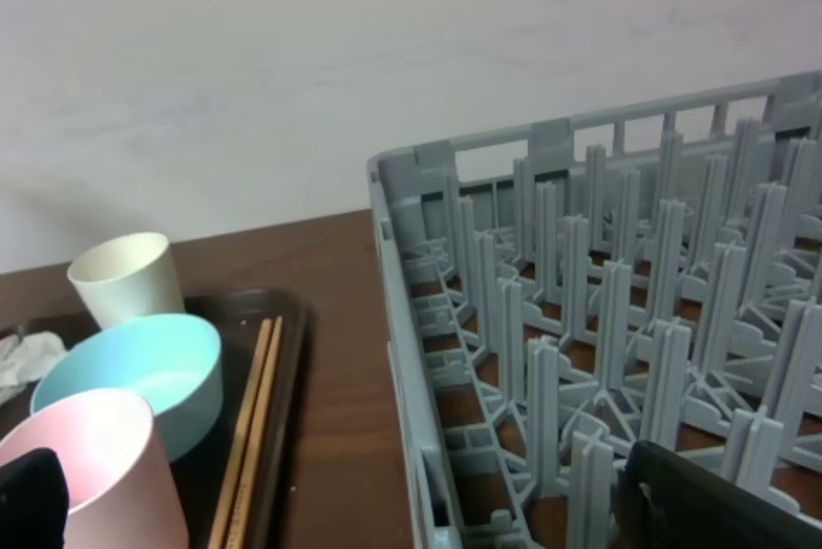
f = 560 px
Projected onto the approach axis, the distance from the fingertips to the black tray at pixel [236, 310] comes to 354 millimetres.
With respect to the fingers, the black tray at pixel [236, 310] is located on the left.
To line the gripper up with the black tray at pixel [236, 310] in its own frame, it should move 84 millimetres left and 142 millimetres down.
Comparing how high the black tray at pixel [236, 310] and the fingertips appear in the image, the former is higher.
